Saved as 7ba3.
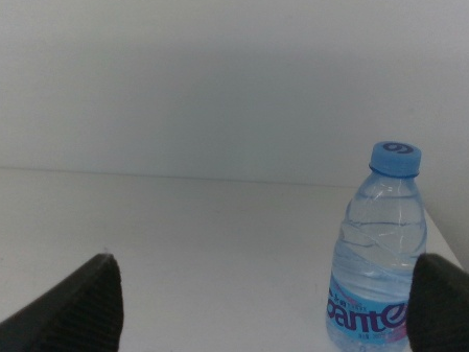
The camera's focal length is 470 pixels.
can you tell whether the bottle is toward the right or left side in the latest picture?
right
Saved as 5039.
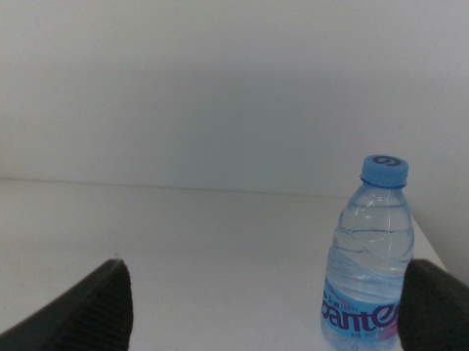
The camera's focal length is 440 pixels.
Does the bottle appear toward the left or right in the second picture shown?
right
